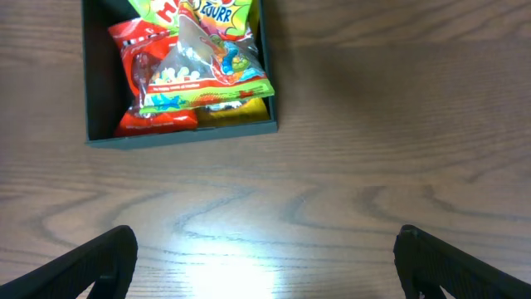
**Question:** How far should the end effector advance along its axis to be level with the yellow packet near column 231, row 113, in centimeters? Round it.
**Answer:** about 23 centimetres

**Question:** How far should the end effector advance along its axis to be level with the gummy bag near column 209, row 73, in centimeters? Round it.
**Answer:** about 19 centimetres

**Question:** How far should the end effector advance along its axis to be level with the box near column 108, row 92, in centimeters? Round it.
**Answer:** about 24 centimetres

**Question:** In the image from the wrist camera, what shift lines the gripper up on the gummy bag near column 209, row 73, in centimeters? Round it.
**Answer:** left 5 centimetres, then up 3 centimetres

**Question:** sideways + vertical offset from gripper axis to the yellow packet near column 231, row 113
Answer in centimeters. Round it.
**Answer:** left 4 centimetres, then down 2 centimetres

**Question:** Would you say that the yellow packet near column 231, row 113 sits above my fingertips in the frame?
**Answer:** yes

